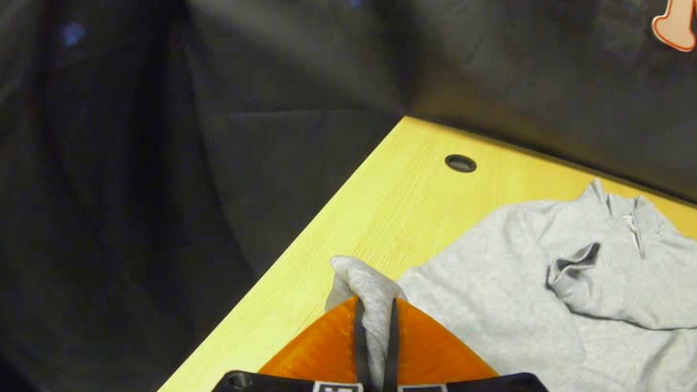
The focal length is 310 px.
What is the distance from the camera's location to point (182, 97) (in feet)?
1.627

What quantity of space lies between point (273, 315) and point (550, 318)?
251mm

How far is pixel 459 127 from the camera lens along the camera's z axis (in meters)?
0.548

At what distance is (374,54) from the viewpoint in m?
0.476

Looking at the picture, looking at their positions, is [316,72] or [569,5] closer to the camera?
[569,5]

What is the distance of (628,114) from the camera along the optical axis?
35.4 centimetres

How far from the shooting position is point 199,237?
0.671 meters

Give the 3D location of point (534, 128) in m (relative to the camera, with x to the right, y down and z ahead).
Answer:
(0.339, -0.136, 0.474)

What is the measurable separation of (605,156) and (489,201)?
307mm

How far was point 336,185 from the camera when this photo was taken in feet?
2.215

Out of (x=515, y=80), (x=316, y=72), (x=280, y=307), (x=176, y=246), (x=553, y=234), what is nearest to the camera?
(x=280, y=307)

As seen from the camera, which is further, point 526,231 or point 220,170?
point 220,170

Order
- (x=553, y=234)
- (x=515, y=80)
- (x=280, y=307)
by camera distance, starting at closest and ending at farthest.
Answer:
1. (x=280, y=307)
2. (x=553, y=234)
3. (x=515, y=80)

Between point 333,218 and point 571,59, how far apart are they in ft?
1.531

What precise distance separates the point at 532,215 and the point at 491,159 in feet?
0.561

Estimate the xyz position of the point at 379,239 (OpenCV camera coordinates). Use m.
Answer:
(0.034, 0.055, 0.336)

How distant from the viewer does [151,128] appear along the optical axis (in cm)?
44.6

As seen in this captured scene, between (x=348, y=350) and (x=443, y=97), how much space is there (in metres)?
0.518

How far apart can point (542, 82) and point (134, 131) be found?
0.685 meters

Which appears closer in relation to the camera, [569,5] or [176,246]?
[569,5]

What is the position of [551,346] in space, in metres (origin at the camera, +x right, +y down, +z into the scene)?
(0.169, 0.155, 0.192)

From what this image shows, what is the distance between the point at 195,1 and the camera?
391 millimetres

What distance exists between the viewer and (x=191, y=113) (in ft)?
1.746
